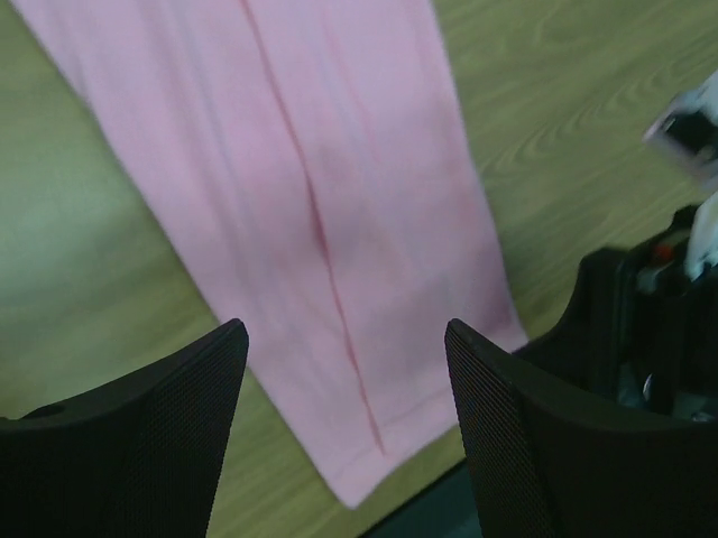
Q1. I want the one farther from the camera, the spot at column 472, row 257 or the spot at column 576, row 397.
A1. the spot at column 472, row 257

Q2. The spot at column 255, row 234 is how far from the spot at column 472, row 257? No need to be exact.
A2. ~147 mm

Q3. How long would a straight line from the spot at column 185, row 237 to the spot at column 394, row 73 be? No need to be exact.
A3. ~153 mm

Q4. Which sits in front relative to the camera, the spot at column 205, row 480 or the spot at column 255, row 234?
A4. the spot at column 205, row 480

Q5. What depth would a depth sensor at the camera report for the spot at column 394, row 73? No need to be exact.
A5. ~260 mm

